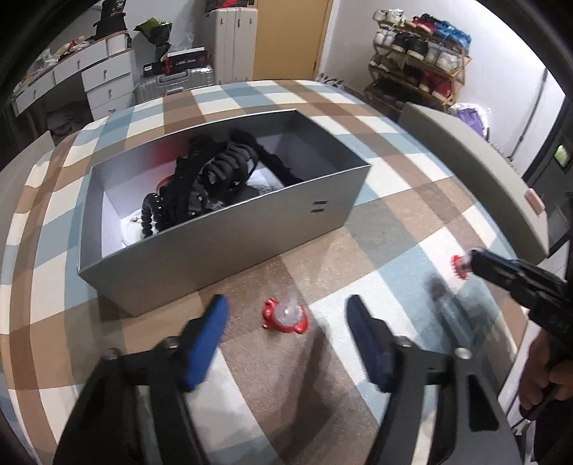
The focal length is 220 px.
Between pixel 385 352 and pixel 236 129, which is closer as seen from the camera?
pixel 385 352

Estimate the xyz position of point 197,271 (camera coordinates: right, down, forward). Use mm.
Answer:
(-51, 16, 119)

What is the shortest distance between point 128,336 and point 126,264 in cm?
6.7

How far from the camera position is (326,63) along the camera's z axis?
1.72 m

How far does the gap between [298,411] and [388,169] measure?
272mm

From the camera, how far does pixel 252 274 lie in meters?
0.15

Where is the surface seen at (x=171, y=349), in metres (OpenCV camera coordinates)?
(-0.042, 0.039, 0.066)

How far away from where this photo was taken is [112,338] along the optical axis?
10.5 centimetres

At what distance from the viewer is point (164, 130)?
24.8 cm

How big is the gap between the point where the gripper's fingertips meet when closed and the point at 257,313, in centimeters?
2.1

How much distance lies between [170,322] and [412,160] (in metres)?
0.35

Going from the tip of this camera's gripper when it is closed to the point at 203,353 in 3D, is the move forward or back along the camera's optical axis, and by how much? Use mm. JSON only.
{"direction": "back", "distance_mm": 56}

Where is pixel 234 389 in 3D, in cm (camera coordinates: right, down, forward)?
(-3.0, 8.4, 10.5)

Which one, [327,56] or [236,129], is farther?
[327,56]

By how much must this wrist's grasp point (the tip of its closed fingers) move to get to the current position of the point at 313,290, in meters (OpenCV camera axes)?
(0.019, -0.003, 0.017)

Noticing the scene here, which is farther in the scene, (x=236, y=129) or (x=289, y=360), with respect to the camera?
(x=236, y=129)

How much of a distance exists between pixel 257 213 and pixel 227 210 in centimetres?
1.8

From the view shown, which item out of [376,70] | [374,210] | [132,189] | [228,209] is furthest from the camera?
[376,70]

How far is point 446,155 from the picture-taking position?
31.4cm

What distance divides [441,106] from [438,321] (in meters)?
1.41

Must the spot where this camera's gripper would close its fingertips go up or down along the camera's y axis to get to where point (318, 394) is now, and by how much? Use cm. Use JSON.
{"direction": "down", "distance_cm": 5.5}

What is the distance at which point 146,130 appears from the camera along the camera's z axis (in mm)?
247

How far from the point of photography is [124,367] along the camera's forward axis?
55 millimetres

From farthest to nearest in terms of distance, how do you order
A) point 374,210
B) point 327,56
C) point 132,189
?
point 327,56 > point 374,210 > point 132,189

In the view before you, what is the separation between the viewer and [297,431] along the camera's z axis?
9.3cm

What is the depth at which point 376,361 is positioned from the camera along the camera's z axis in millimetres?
69

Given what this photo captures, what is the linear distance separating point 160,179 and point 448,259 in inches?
10.90
